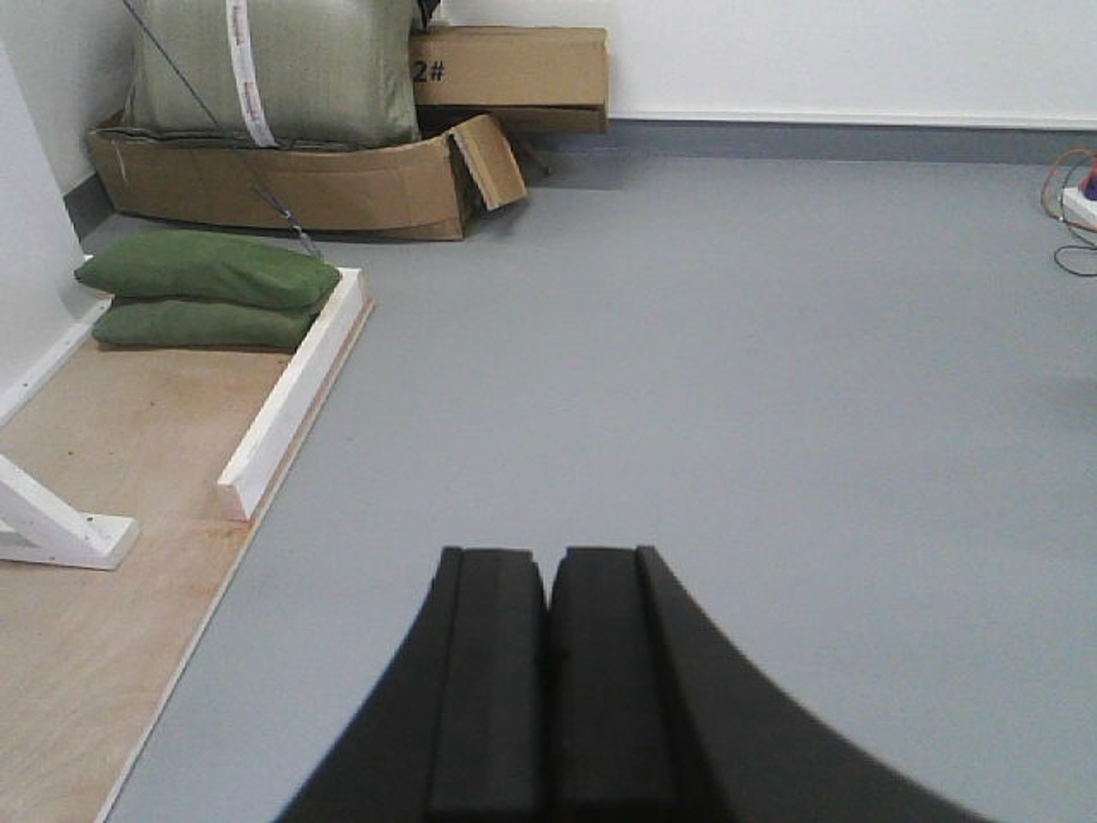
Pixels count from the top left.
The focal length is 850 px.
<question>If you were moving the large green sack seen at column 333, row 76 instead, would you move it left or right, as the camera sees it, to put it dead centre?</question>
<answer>Right</answer>
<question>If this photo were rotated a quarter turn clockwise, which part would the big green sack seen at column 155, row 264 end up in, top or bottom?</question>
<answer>Top</answer>
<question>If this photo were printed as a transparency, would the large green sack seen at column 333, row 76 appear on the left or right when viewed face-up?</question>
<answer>Left</answer>
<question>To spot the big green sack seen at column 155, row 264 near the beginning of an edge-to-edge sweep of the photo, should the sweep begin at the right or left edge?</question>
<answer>Left</answer>
